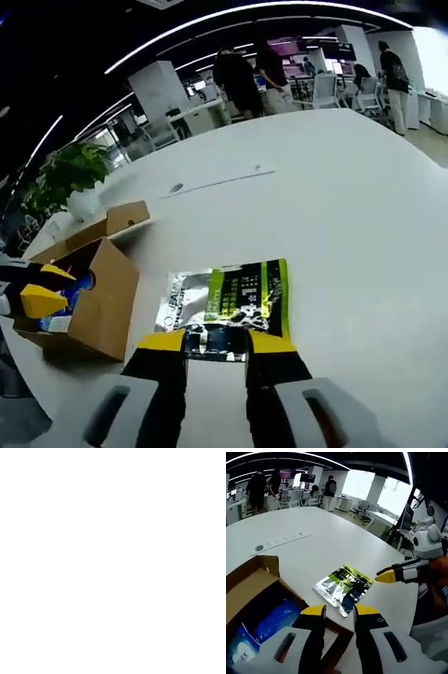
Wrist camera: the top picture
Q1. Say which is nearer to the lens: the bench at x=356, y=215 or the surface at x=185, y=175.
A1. the bench at x=356, y=215

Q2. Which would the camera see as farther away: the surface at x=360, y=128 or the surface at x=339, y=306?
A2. the surface at x=360, y=128

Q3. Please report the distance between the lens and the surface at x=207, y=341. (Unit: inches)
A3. 7.1 inches

